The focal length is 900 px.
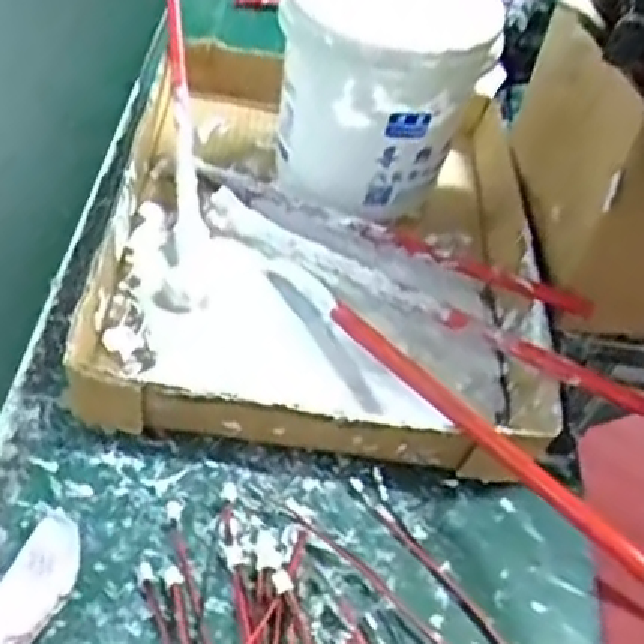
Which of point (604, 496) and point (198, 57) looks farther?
point (604, 496)

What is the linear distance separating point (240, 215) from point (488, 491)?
220 millimetres

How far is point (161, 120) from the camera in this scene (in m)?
0.597

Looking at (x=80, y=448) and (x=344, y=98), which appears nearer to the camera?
(x=80, y=448)

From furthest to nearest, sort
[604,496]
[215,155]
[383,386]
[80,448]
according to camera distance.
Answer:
[604,496] > [215,155] > [383,386] > [80,448]

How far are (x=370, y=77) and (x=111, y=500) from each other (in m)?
0.270

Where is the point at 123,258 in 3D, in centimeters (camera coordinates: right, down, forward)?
(-11.4, -3.6, 51.6)

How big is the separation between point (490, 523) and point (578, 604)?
52 mm

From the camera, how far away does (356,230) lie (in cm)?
54.1

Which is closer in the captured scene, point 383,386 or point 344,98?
point 383,386

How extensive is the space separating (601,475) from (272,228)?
24.22 inches

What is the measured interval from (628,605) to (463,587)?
60.9 centimetres

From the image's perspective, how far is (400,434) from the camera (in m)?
0.423

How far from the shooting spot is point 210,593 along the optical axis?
0.377 metres

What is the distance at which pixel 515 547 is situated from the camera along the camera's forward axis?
1.374 ft

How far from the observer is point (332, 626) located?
37.2cm

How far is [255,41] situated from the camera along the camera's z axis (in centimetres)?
74.3

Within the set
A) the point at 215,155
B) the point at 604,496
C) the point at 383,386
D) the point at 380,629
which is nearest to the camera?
the point at 380,629

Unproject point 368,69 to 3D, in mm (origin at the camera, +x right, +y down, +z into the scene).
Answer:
(25, -138, 505)

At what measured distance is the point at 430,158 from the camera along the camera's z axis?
561 mm

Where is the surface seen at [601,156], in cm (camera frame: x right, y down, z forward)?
(14.4, -8.5, 48.3)

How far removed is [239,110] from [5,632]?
41.2cm

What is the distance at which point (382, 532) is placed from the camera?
41.3cm
